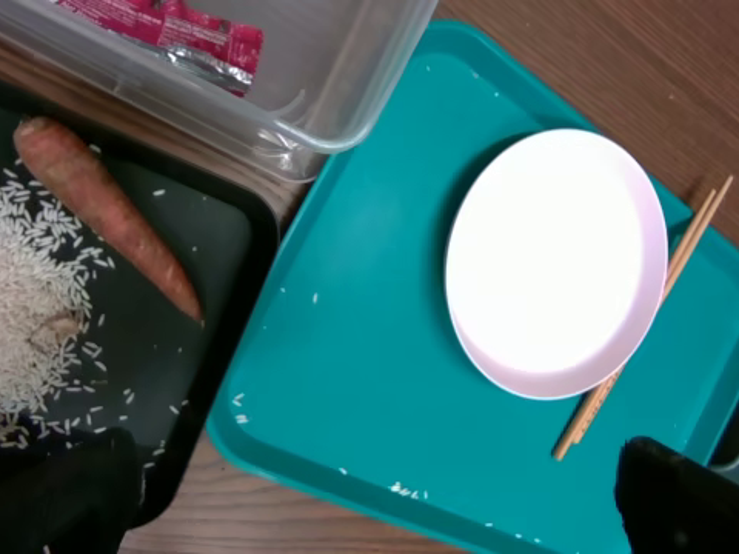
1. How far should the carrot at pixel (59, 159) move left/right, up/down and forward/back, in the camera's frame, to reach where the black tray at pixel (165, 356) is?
2.8 cm to the right, then 10.0 cm down, then 5.1 cm forward.
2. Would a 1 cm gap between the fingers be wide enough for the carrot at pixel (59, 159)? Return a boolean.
False
